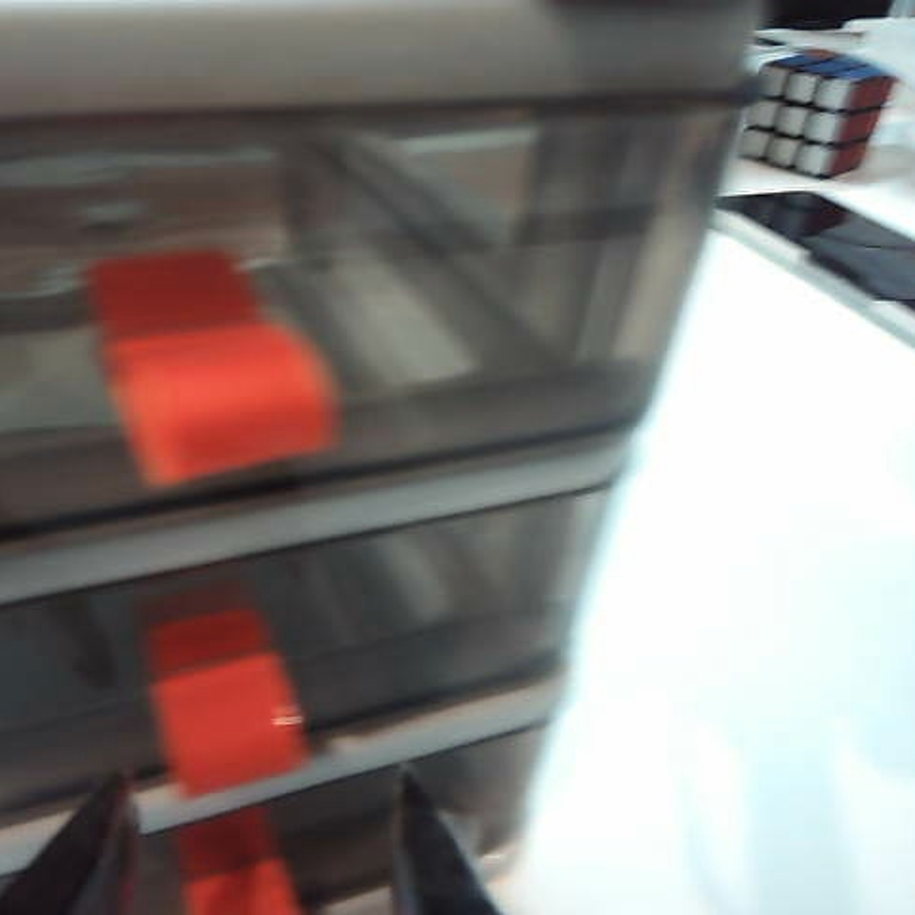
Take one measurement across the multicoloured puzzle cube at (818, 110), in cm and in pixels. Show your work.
True size ≈ 7.4 cm
Endpoints: (802, 173), (835, 51)
Size in the image = √((835 − 802)² + (173 − 51)²) = 126 px
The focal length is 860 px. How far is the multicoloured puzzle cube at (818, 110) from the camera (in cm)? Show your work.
Depth = focal length × true size ÷ size in the image = 860 × 7.4 ÷ 126 = 50.5 cm
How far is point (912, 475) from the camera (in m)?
0.29
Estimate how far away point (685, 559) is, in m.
0.25
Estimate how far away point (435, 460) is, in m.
0.11
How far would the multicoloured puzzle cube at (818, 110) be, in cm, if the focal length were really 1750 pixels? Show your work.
Depth = focal length × true size ÷ size in the image = 1750 × 7.4 ÷ 126 = 102.8 cm
